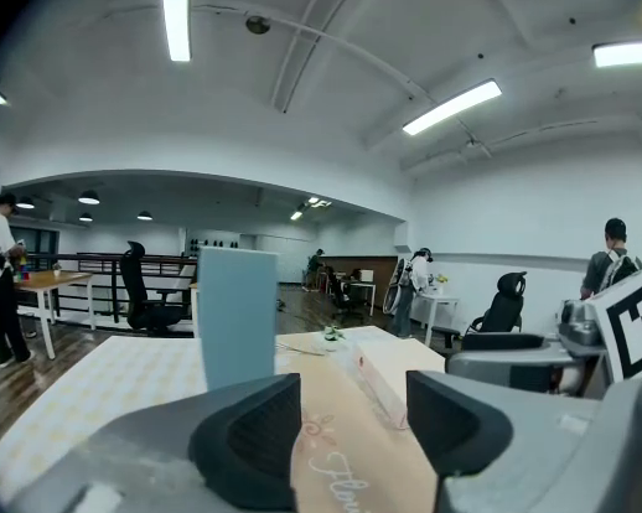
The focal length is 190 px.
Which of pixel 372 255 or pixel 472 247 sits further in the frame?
pixel 372 255

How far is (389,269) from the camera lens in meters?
4.082

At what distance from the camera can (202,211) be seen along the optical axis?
16.434ft

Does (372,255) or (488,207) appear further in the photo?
(372,255)

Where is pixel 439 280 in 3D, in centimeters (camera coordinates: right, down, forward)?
(175.6, 33.2, 242.8)

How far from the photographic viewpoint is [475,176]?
2.316 m

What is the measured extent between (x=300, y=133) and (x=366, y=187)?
139.2 centimetres

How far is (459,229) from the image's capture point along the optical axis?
2545mm

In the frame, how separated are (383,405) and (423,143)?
3695 millimetres

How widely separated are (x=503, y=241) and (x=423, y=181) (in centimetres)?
195.8

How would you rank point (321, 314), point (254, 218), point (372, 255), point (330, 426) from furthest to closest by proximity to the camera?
point (254, 218)
point (372, 255)
point (321, 314)
point (330, 426)

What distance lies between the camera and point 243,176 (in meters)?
2.497

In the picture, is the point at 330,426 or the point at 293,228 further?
the point at 293,228

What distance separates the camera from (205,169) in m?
2.314

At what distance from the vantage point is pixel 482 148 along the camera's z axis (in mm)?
1919

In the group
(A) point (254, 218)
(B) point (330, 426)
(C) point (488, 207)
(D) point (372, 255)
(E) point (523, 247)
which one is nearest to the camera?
(B) point (330, 426)

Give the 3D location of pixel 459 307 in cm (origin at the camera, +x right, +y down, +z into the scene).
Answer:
(221.9, 79.8, 244.2)

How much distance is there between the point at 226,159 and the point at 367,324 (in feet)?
11.465

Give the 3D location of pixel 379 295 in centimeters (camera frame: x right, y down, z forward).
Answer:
(141.5, 94.0, 429.5)

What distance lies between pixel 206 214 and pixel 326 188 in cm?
395.4

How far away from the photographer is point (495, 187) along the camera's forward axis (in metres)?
2.015

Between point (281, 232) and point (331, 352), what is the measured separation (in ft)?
17.490

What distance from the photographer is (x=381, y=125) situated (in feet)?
8.924
